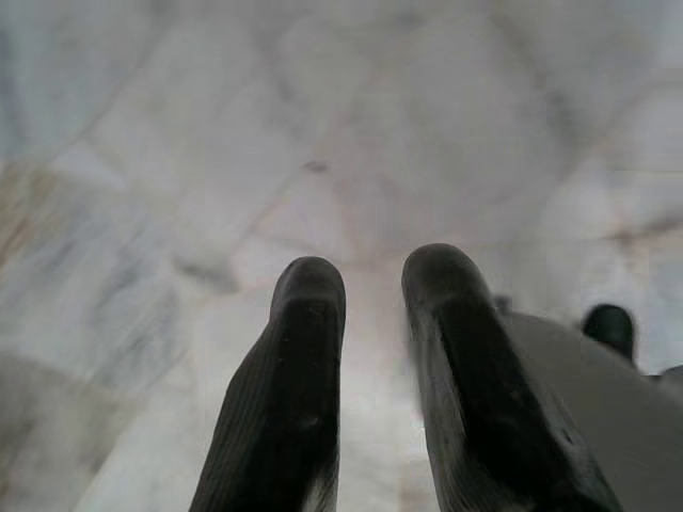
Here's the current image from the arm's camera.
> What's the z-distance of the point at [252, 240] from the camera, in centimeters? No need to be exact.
67
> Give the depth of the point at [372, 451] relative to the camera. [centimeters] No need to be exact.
64
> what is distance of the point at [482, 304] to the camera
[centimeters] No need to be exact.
7
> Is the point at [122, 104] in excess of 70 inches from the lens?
no
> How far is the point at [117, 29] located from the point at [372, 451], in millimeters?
898
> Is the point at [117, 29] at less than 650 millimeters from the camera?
no
